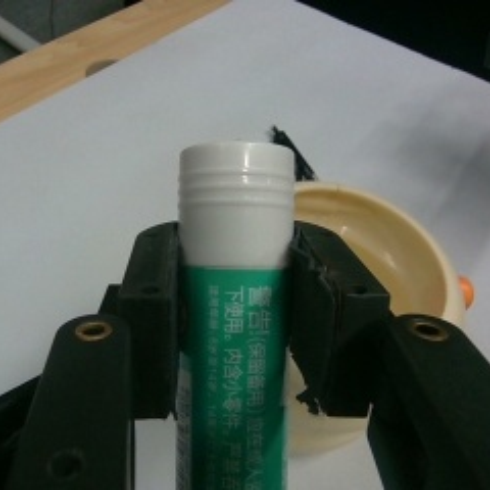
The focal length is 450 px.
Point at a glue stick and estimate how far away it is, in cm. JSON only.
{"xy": [235, 174], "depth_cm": 8.4}
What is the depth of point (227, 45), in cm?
46.0
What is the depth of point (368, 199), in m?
0.199
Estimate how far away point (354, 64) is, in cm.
46.1
